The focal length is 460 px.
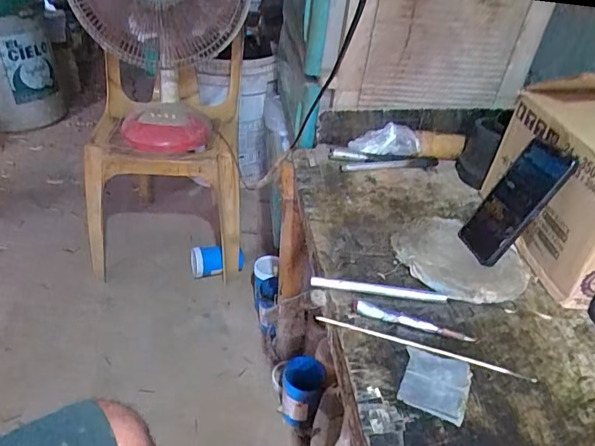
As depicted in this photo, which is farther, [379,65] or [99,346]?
[99,346]

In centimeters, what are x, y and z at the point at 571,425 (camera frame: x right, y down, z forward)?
(25.6, 19.0, 45.0)

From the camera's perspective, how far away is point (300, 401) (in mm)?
928

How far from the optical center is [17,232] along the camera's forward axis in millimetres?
1407

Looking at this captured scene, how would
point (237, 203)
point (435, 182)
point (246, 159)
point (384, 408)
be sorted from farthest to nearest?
point (246, 159)
point (237, 203)
point (435, 182)
point (384, 408)

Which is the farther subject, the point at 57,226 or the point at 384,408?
the point at 57,226

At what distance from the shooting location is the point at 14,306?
116.3cm

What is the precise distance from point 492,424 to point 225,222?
0.93 meters

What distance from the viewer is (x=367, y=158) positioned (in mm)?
846

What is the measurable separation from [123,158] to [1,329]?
536 millimetres

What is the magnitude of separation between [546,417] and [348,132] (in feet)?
1.91

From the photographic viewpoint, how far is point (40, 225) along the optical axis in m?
1.43

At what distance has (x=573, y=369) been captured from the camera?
1.663ft

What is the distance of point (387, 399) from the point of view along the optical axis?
1.469 feet

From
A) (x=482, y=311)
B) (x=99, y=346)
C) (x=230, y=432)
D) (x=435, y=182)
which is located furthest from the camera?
(x=99, y=346)

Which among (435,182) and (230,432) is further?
(230,432)

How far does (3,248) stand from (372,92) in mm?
1189

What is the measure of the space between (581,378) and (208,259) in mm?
993

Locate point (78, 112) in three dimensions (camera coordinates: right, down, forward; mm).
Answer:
(-1040, -523, 2099)

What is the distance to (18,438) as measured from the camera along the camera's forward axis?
1.300 feet

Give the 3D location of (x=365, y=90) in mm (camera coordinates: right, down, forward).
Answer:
(128, -253, 883)

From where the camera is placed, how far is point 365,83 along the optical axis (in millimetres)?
875

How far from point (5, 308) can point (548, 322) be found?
1.22 meters
